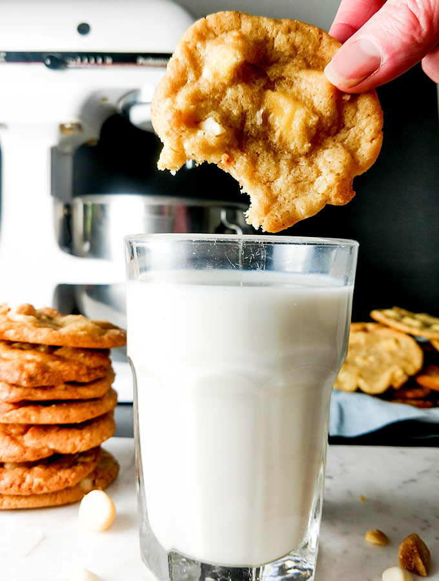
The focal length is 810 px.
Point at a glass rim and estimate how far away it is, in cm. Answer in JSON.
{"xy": [241, 238], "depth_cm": 25.9}
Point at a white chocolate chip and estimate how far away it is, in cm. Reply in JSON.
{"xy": [97, 510], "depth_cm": 29.9}
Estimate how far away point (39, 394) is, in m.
0.308
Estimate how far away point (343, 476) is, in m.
0.357
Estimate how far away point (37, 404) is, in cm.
31.3
